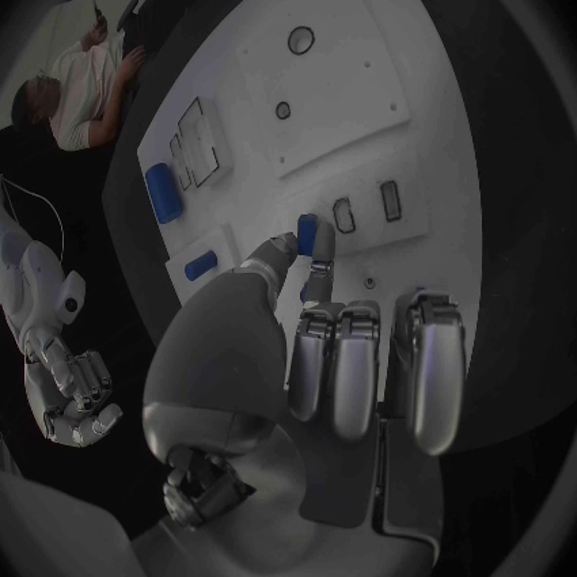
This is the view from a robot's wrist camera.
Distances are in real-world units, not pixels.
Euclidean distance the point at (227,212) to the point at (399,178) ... 0.164 m
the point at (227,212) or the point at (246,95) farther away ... the point at (227,212)
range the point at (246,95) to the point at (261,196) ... 0.080 m
